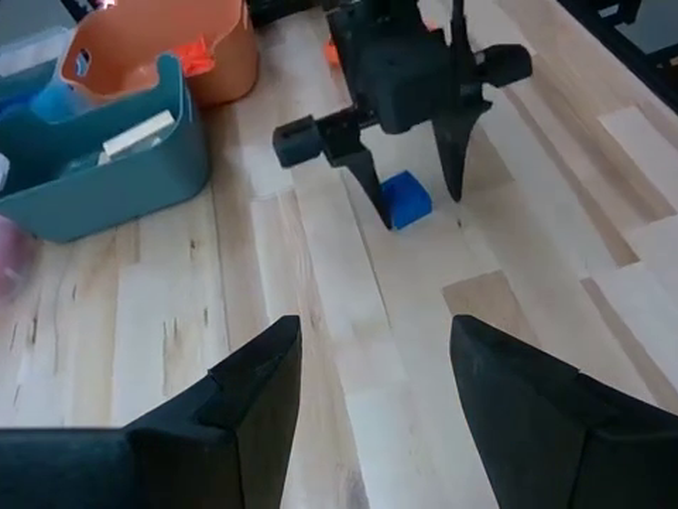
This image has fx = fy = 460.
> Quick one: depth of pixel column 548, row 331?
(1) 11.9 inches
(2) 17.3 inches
1
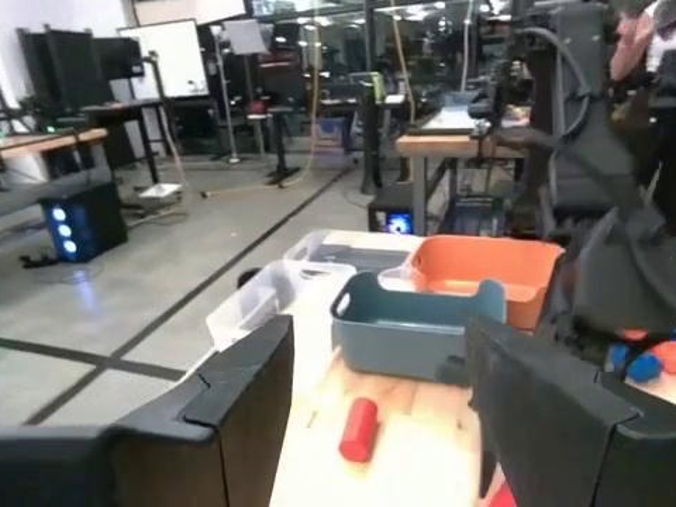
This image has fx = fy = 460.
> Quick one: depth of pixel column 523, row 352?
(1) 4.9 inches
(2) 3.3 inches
2
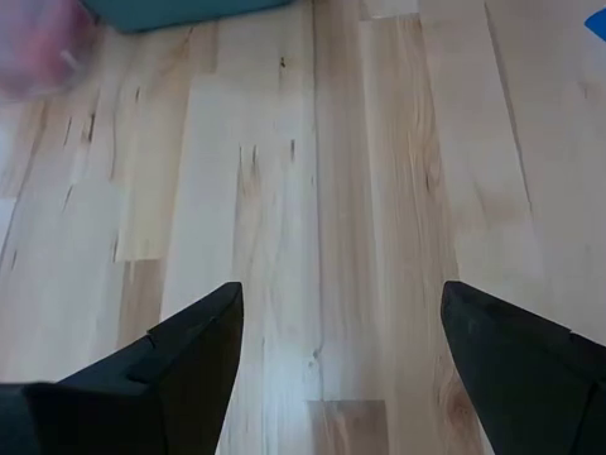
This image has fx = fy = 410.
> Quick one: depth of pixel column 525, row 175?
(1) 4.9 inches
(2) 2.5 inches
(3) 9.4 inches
3
